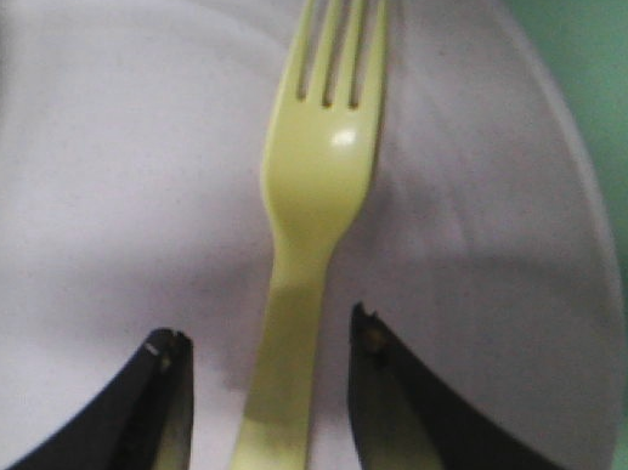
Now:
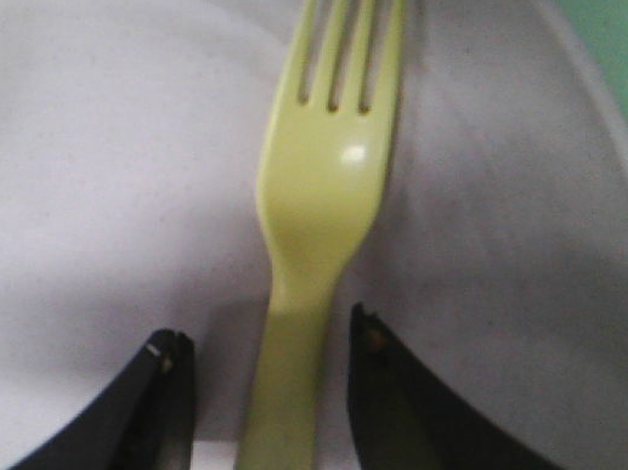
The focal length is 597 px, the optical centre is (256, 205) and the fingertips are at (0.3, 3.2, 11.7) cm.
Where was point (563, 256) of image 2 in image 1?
[528, 238]
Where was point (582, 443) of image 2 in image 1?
[542, 396]
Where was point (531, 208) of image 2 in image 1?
[500, 192]
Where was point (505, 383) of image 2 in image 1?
[479, 346]
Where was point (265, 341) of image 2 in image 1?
[267, 312]
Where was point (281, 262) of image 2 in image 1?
[282, 239]
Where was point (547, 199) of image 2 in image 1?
[513, 185]
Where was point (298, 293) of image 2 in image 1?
[296, 267]
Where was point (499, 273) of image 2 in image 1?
[474, 251]
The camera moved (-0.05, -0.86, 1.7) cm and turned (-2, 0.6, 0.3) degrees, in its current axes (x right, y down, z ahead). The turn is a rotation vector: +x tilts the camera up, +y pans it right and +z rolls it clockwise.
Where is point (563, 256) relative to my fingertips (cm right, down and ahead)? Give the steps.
Same point in image 1: (528, 238)
Lens distortion: small
Corrected for the turn = (528, 238) rotated by (2, -0.6, -0.3) degrees = (520, 216)
Parallax in x = 520 − 563 = -43 px
Pixels from centre = 520 − 256 = 264 px
Depth = (focal length × move right − pixels from centre × move ahead) ÷ parallax = (597 × (-0.05) − 264 × 1.7) ÷ (-43) = (-29.85 − 448.8) ÷ (-43) = -478.65 ÷ (-43) = 11.1 cm
Right of the camera = (x − centre x) × depth ÷ focal length = (563 − 256) × 11.1 ÷ 597 = 5.7 cm
Down from the camera = (y − centre y) × depth ÷ focal length = (256 − 205) × 11.1 ÷ 597 = 0.9 cm
From the fingertips = (right, down, depth) − fingertips = (5.7, 0.9, 11.1) − (0.3, 3.2, 11.7) = (5.4, -2.3, -0.6) cm
Would closing now pinch that exact spot? no
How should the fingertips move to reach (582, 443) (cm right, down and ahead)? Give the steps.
Same point in image 1: (542, 396)
Lens distortion: small
Corrected for the turn = (542, 396) rotated by (2, -0.6, -0.3) degrees = (532, 371)
Parallax in y = 371 − 443 = -72 px
Pixels from centre = 371 − 205 = 166 px
Depth = (focal length × move down − pixels from centre × move ahead) ÷ parallax = (597 × (-0.86) − 166 × 1.7) ÷ (-72) = (-513.42 − 282.2) ÷ (-72) = -795.62 ÷ (-72) = 11.1 cm
Right of the camera = (x − centre x) × depth ÷ focal length = (582 − 256) × 11.1 ÷ 597 = 6.1 cm
Down from the camera = (y − centre y) × depth ÷ focal length = (443 − 205) × 11.1 ÷ 597 = 4.4 cm
From the fingertips = (right, down, depth) − fingertips = (6.1, 4.4, 11.1) − (0.3, 3.2, 11.7) = (5.8, 1.2, -0.6) cm
Would closing now pinch that exact spot? no
